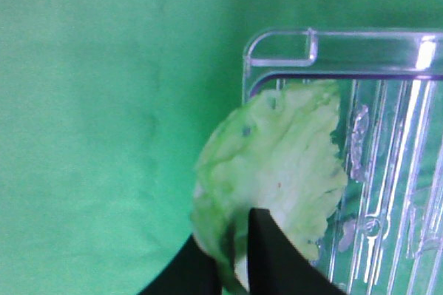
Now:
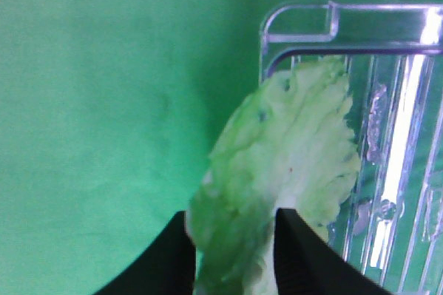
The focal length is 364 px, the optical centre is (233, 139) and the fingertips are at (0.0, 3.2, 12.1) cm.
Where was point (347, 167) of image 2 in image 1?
[335, 183]
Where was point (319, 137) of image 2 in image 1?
[308, 153]
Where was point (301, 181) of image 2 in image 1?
[291, 197]
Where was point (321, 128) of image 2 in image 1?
[310, 145]
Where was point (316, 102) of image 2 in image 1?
[306, 121]
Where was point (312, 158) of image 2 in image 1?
[302, 174]
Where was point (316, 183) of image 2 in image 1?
[306, 199]
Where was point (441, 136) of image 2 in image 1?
[422, 155]
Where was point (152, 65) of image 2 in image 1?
[140, 87]
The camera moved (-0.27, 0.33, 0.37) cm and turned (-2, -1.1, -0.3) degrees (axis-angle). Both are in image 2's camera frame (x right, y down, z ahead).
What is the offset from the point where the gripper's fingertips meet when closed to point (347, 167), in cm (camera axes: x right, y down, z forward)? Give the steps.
Match in image 1: (335, 183)
Lens distortion: small
Without the rotation = (335, 183) rotated by (2, 1.1, 0.3) degrees = (342, 171)
Disparity in x = 342 - 347 = -5 px, too small to triangulate
Estimated depth ≈ 16.5 cm
Right of the camera = (x - centre x) · depth / focal length = (347 - 233) · 16.5 / 364 = 5.2 cm
Down from the camera = (y - centre y) · depth / focal length = (167 - 139) · 16.5 / 364 = 1.3 cm
Offset = (right, down, depth) - fingertips = (5.2, 1.3, 16.5) - (0.0, 3.2, 12.1) = (5.2, -1.9, 4.4) cm
Would the fingertips close on that exact spot? no
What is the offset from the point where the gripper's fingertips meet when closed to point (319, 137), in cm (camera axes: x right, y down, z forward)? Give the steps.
Match in image 1: (308, 153)
Lens distortion: small
Without the rotation = (308, 153) rotated by (2, 1.1, 0.3) degrees = (315, 141)
Disparity in x = 315 - 319 = -4 px, too small to triangulate
Estimated depth ≈ 13.7 cm
Right of the camera = (x - centre x) · depth / focal length = (319 - 233) · 13.7 / 364 = 3.2 cm
Down from the camera = (y - centre y) · depth / focal length = (137 - 139) · 13.7 / 364 = -0.1 cm
Offset = (right, down, depth) - fingertips = (3.2, -0.1, 13.7) - (0.0, 3.2, 12.1) = (3.2, -3.3, 1.6) cm
Would the fingertips close on that exact spot? no
